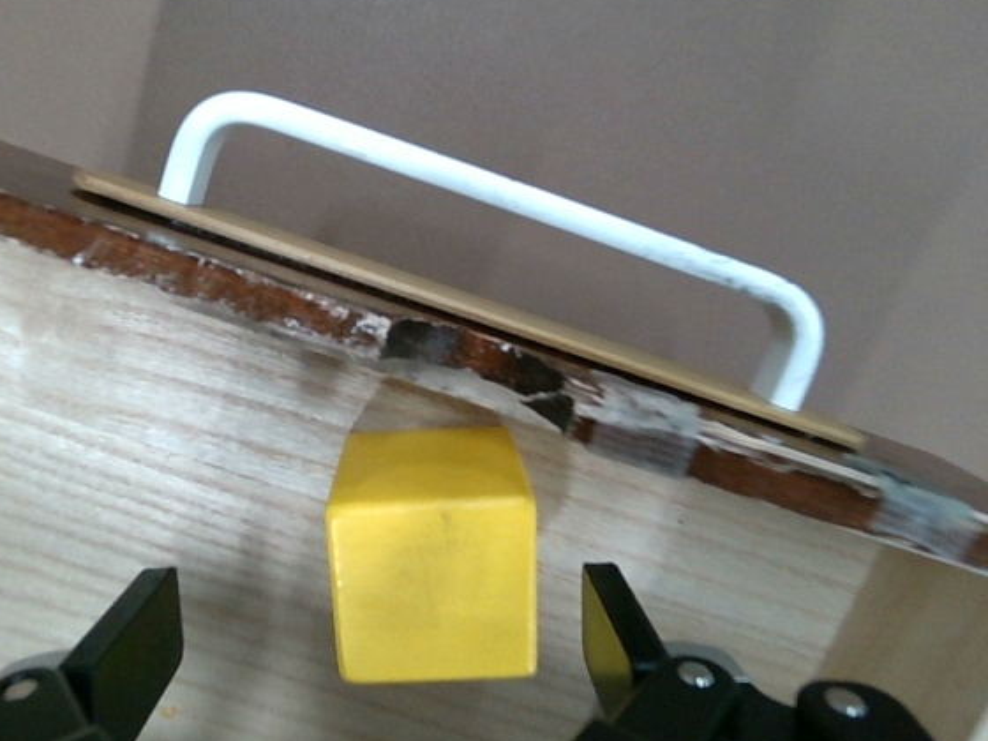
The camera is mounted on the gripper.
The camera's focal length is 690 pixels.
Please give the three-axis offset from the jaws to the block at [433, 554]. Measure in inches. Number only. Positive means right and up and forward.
(0.5, 0.4, -0.3)
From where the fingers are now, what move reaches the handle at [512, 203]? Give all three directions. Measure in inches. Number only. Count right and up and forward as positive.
(1.2, 3.5, 0.2)
